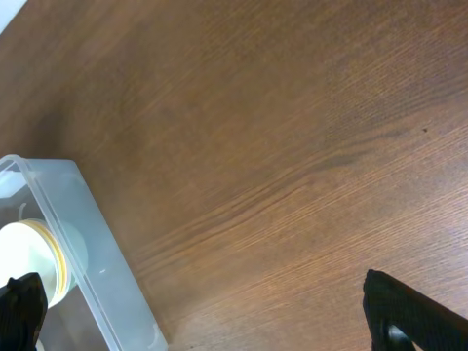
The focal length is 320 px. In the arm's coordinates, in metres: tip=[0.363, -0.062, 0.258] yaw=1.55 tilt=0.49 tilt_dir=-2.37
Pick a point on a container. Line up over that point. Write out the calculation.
Container: at (123, 326)
Going straight down, the gripper lands at: (286, 186)
Offset right in the image ≈ -0.175 m
Offset up in the image ≈ -0.169 m
Image right, in the arm's axes = (cos(yaw), sin(yaw)) = (cos(1.55), sin(1.55)) = (0.021, 1.000)
Image up, in the arm's axes = (-sin(yaw), cos(yaw)) = (-1.000, 0.021)
Move = offset right × image right + offset up × image up = -0.175 × (0.021, 1.000) + (-0.169) × (-1.000, 0.021) = (0.165, -0.179) m
Goal = tip + move = (0.363, -0.062) + (0.165, -0.179) = (0.528, -0.241) m
Length of the move = √(0.165² + (-0.179)²) = 0.243 m
Lined up before the move (within 0.02 m)? 0.243 ≥ 0.02, so no
